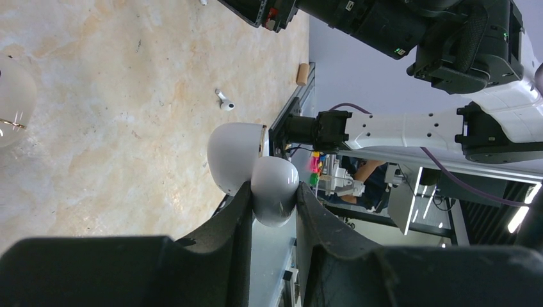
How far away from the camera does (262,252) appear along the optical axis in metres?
0.601

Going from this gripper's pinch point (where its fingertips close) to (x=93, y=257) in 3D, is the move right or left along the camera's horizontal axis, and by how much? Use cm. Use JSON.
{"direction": "left", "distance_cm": 2.2}

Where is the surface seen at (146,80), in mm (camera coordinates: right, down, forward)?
(-107, -60, 228)

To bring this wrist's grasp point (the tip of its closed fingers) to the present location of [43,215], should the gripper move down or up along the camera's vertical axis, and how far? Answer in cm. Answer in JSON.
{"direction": "down", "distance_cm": 1.9}

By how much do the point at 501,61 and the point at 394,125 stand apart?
10.88 inches

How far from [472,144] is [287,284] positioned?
65.4 centimetres

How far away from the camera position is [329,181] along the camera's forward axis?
4.036 feet

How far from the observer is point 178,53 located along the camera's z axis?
260 mm

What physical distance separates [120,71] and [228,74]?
6.66 inches

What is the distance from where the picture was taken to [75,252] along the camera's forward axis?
0.033 m

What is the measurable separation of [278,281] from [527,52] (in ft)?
2.424

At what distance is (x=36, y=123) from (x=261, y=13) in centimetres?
18.4

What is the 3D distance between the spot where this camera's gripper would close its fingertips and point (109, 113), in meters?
0.140

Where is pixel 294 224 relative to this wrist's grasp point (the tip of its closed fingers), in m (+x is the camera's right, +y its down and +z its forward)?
(0.059, 0.211, 0.747)

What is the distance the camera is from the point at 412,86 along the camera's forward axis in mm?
783

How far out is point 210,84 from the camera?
32.1 cm

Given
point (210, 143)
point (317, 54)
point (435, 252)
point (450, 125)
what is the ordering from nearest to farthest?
point (435, 252) < point (210, 143) < point (450, 125) < point (317, 54)

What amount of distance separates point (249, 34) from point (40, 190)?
1.055 ft

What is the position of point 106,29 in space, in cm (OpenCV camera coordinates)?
(-11.6, -8.5, 18.7)

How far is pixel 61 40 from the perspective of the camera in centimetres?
16.1

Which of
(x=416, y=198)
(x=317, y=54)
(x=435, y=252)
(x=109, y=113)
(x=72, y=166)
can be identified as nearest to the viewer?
(x=435, y=252)

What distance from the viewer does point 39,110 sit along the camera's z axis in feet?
0.511

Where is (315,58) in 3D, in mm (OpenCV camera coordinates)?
(118, -285, 828)

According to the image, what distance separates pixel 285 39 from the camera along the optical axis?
1.817 feet

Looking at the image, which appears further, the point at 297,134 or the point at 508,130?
the point at 297,134

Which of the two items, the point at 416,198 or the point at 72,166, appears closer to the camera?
the point at 72,166

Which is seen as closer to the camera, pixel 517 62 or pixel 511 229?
pixel 517 62
